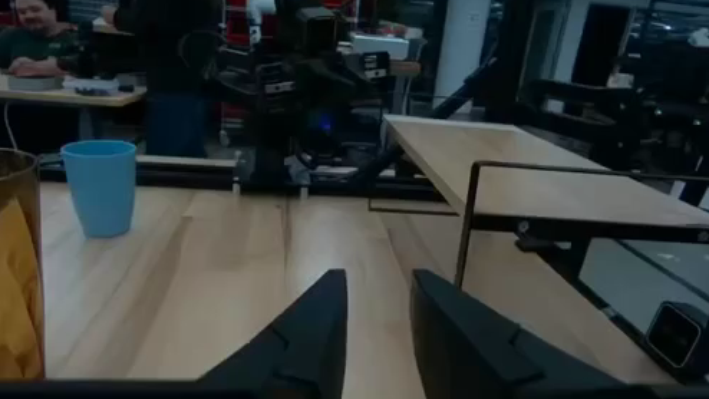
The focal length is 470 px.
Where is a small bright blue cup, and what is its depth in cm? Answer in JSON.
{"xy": [101, 161], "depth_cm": 51.5}
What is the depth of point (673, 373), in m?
0.40
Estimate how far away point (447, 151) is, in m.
0.47
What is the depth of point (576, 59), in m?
4.20
